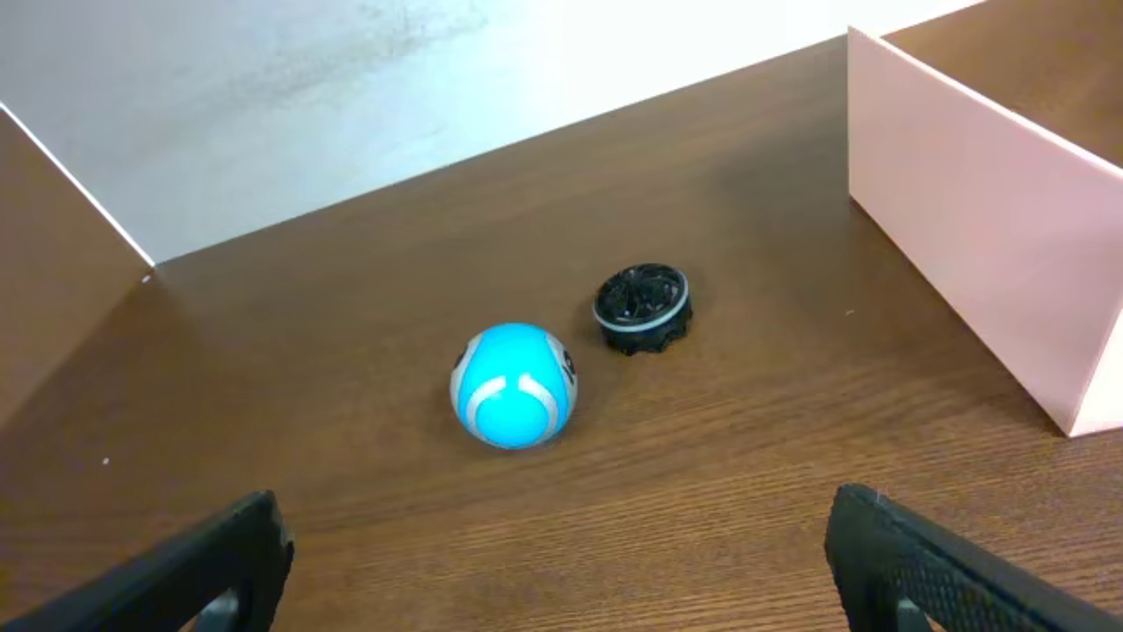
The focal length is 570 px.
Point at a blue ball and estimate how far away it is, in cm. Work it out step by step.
Position in the image: (513, 387)
Edges: (451, 386), (576, 386)
Size in the image = 576 - 451 = 125 px
Real size ~ 5.7 cm
Distance from the camera = focal length * real size / size in the image = 570 * 5.7 / 125 = 26.0 cm
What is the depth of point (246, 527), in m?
0.083
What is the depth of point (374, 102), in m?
0.561
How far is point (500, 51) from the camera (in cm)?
53.3
